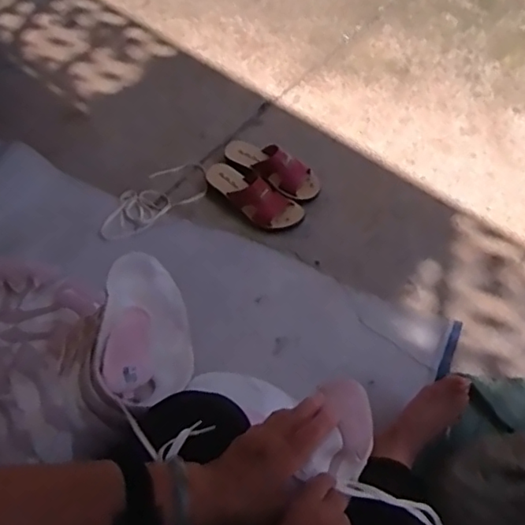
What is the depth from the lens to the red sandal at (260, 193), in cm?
116.0
